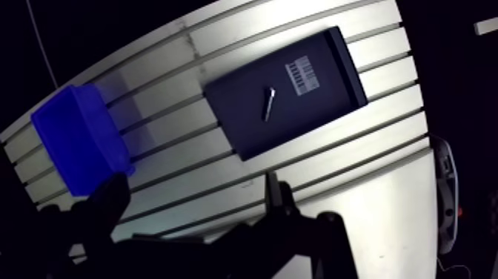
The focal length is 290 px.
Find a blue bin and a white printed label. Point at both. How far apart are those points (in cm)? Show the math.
Blue bin: at (76, 130), depth: about 43.4 cm
White printed label: at (299, 69), depth: about 40.1 cm
Difference across the image: about 38.5 cm
Depth difference = 43.4 - 40.1 = 3.3 cm
Straight-line distance = sqrt(difference across the image^2 + depth difference^2) = sqrt(38.5^2 + 3.3^2) = 38.6 cm
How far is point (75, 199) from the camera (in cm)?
48.1
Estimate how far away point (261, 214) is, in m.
0.49
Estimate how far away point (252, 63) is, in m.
0.39
